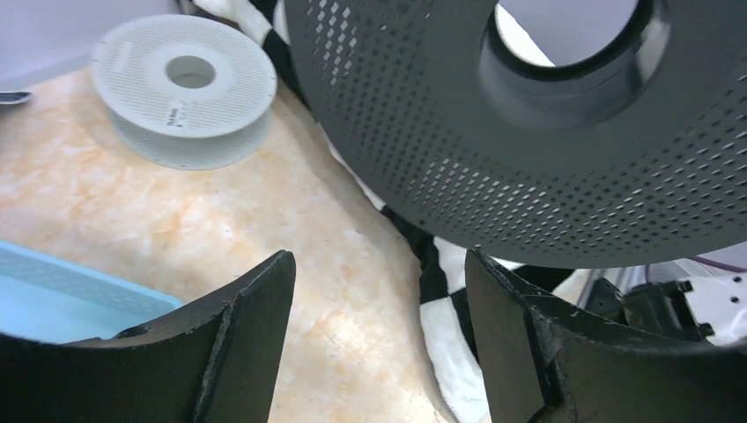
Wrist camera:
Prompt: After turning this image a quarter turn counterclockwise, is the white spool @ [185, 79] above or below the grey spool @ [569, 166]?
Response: Below

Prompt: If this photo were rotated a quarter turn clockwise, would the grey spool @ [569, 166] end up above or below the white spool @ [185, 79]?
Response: Below

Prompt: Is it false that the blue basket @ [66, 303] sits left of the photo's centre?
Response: No

